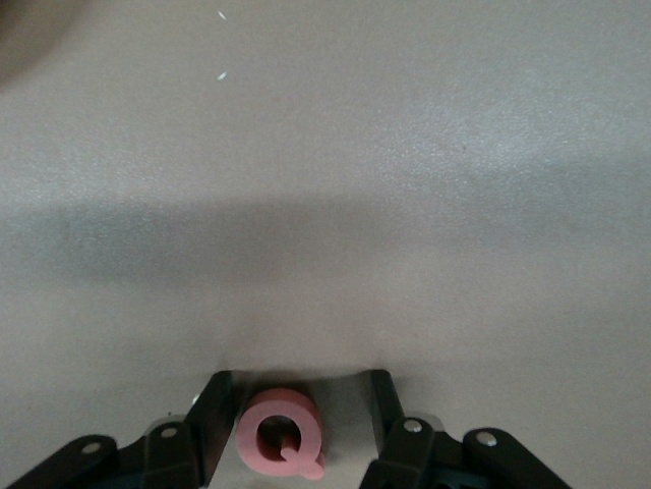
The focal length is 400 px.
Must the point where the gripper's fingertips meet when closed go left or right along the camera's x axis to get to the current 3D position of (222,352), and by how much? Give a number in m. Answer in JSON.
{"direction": "left", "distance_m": 0.030}

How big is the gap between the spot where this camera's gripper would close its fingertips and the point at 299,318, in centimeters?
3.6

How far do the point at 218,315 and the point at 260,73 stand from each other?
0.089 m

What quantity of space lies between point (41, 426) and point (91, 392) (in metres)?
0.025

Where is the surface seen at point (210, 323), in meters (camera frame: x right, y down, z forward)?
(-0.045, 0.029, 0.149)

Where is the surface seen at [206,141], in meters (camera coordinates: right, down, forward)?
(-0.043, -0.037, 0.140)

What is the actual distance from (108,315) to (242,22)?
0.118m

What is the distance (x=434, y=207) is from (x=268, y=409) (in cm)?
9.6

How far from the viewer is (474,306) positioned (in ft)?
0.485

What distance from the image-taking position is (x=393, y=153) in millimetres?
141

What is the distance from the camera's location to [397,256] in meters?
0.145

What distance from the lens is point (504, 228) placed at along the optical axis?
144 mm

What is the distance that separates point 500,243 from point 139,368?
145 millimetres

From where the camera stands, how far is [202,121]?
0.139 meters

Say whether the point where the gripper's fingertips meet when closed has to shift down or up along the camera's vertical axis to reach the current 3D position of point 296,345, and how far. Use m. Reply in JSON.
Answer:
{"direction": "up", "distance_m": 0.022}

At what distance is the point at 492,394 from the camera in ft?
0.501

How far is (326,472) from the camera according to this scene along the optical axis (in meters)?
0.158

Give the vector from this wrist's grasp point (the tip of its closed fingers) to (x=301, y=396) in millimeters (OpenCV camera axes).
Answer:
(1, -2, -13)

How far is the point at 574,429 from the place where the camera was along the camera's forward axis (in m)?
0.155

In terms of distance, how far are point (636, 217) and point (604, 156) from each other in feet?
0.085

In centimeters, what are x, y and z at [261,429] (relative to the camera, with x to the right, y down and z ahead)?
(-2.6, 7.2, 15.5)

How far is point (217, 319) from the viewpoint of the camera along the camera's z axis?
149 mm
